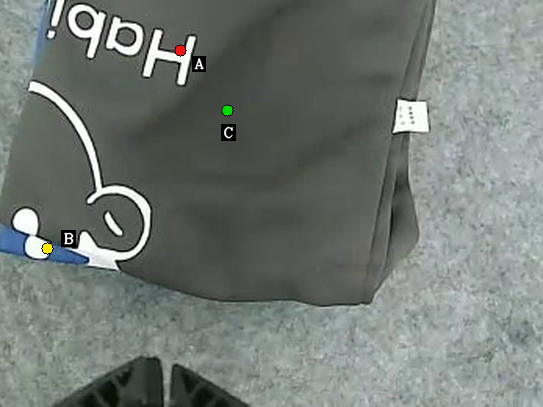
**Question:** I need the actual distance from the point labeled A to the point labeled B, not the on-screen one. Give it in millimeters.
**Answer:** 92

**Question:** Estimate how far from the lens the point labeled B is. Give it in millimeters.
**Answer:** 271

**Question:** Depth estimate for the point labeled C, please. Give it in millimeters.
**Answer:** 267

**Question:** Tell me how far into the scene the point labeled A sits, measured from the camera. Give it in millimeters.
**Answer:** 268

